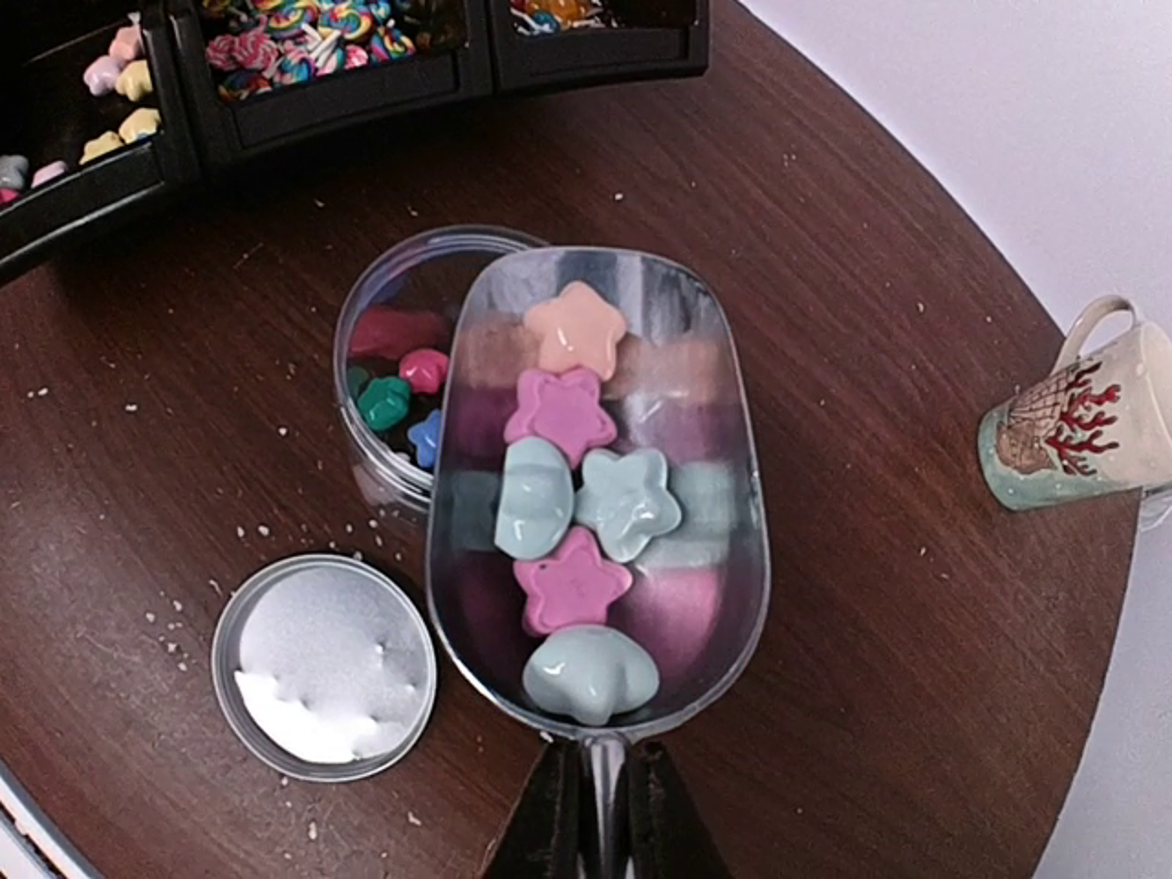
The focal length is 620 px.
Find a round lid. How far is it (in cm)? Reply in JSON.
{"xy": [323, 658], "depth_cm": 21.2}
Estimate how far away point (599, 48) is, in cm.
24.4
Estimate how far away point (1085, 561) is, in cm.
38.0
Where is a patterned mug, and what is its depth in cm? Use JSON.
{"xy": [1085, 434], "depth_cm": 27.9}
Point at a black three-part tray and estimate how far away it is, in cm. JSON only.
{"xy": [359, 92], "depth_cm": 20.1}
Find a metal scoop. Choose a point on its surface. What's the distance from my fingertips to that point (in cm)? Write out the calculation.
Where the fingertips would meet: at (605, 767), depth ≈ 9.2 cm
Metal scoop: at (693, 608), depth ≈ 10.1 cm
Forward = object depth - fingertip depth = 10.1 - 9.2 = 0.9 cm
Right of the fingertips ≈ 1.5 cm
Down from the fingertips ≈ -2.5 cm
Straight-line distance = sqrt(forward^2 + right^2 + down^2) = sqrt(0.9^2 + 1.5^2 + (-2.5)^2) = 3.1 cm
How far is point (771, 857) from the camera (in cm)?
24.2
